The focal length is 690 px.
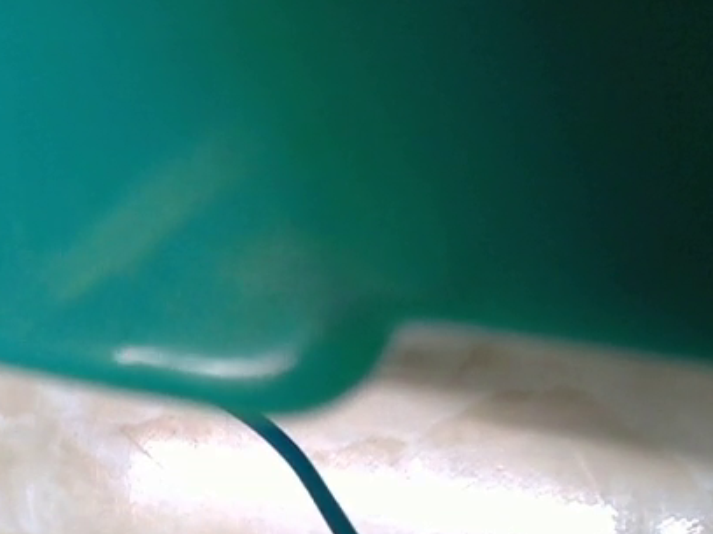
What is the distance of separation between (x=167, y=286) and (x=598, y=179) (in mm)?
75

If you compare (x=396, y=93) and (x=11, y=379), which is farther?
(x=11, y=379)

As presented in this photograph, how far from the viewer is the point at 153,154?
0.398 ft

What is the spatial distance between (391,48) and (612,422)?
7.0cm

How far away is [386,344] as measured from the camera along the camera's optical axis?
119mm

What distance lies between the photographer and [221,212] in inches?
4.75

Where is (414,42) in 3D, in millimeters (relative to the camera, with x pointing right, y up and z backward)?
(9, 34, -109)

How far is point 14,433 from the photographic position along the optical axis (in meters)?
0.142

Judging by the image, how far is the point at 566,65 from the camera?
4.15 inches

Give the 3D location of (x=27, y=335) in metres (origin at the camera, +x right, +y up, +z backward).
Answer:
(-0.067, -0.014, -0.135)

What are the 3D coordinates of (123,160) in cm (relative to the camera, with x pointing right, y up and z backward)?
(-4.1, 1.9, -12.3)

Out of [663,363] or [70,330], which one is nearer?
[663,363]

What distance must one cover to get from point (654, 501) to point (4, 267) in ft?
0.415

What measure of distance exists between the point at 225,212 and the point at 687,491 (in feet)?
0.296

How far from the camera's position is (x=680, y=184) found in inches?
4.11

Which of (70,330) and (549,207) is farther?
(70,330)

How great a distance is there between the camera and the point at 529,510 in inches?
4.66

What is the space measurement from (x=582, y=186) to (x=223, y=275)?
0.202 ft

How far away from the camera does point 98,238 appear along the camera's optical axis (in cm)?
12.7

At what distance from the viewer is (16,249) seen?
13.1cm

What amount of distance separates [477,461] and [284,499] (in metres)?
0.038
